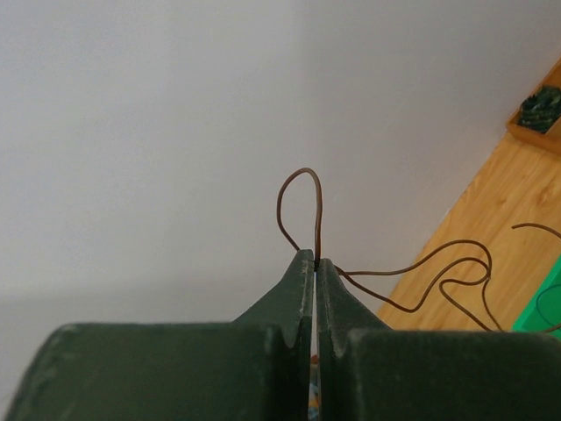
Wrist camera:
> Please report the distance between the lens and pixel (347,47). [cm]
55.6 centimetres.
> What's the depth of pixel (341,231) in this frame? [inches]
26.1 inches.
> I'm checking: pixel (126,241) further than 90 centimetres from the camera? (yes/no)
No.
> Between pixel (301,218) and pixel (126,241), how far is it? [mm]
264 millimetres.
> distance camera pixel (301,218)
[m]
0.631 metres.
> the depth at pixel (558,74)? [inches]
24.5 inches.
